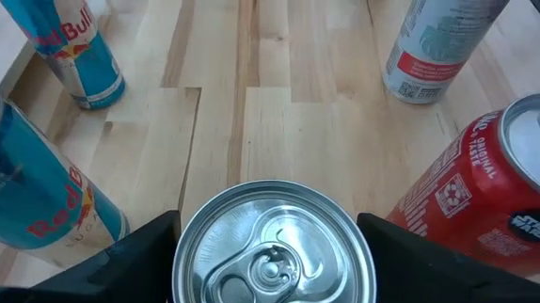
Let me know the depth of the silver-and-blue can seen at column 55, row 22. Report lengths in mm. Roughly is fine. Format: JSON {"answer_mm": 217}
Is the red can seen at column 469, row 206 inside 60 millimetres of the manipulator's finger tips? Format: JSON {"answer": false}
Need the left-right offset of the silver-and-blue can seen at column 55, row 22 wrt the fingertips. Report lengths in mm. Roughly is fine. Format: JSON Positive means right. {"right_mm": -145}
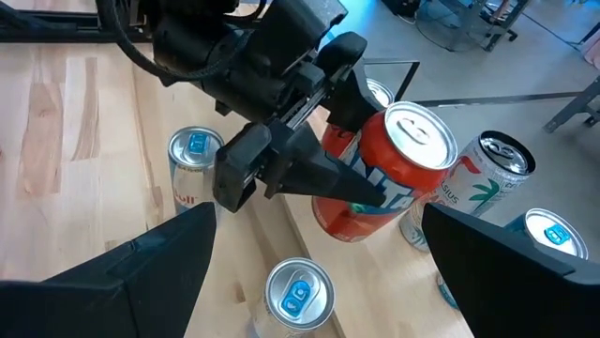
Let me know the depth of the silver can seen at column 197, row 142. Report lengths in mm. Roughly is fine. Format: JSON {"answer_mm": 288}
Need the left-right offset of the silver can seen at column 197, row 142 wrt the fingertips. Report lengths in mm. Roughly is fine. Format: JSON Count right as positive. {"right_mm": -106}
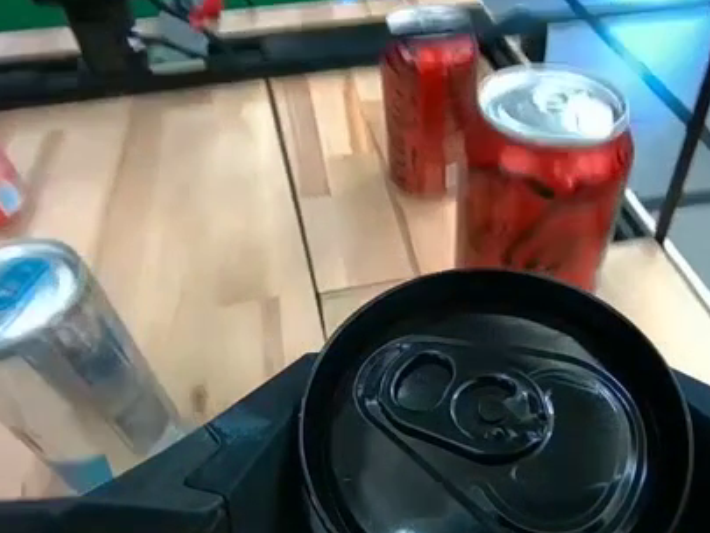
Let me know the depth of the can seen at column 549, row 142. Report lengths in mm. Roughly is fine. Format: JSON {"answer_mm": 191}
Need the left-right offset of the can seen at column 549, row 142 wrt the fingertips. Report lengths in mm. Roughly is fine. Format: JSON Use signs: + is right. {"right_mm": 27}
